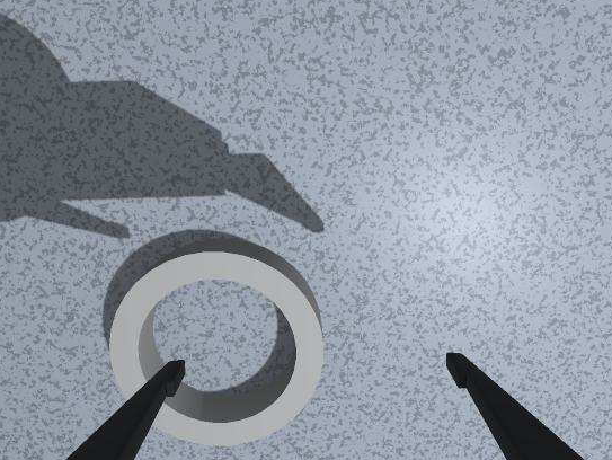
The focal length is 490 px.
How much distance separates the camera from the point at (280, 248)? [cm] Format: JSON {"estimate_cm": 25.0}
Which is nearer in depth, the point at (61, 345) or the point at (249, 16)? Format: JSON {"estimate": "point at (249, 16)"}
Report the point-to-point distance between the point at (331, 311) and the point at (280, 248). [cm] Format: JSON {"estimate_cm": 4.4}
